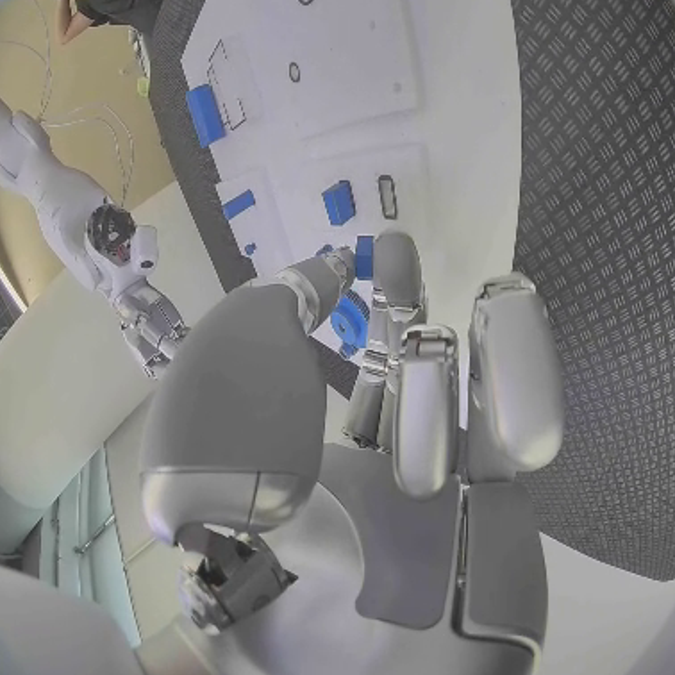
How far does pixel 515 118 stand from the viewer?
75mm

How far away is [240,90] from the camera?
15.6cm

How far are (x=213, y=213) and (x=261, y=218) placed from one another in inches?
9.53

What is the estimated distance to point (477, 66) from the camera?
0.233ft

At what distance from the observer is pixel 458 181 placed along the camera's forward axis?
0.11 metres

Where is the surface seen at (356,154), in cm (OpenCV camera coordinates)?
(1.3, -9.6, 14.1)

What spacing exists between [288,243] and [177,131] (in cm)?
37.5

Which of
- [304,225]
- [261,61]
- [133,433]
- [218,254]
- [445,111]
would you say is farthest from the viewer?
[133,433]

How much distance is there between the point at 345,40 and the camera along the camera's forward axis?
96 mm

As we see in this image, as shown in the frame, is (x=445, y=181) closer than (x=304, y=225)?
Yes

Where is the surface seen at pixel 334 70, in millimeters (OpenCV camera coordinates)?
(-1, -130, 111)

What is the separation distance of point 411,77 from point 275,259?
23.9 centimetres

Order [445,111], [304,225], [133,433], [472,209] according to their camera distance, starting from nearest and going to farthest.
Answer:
1. [445,111]
2. [472,209]
3. [304,225]
4. [133,433]

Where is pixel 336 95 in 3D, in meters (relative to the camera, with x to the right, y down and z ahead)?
(0.000, -0.121, 0.122)

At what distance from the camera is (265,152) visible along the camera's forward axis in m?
0.21

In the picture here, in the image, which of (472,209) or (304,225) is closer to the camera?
(472,209)

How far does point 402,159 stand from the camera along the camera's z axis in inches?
4.84

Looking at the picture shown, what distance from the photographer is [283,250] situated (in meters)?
0.28

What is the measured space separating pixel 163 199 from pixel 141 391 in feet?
2.92

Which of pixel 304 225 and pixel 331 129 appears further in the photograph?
pixel 304 225

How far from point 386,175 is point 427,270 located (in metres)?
0.06

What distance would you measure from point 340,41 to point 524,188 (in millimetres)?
122

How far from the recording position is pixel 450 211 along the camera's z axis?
12.4cm
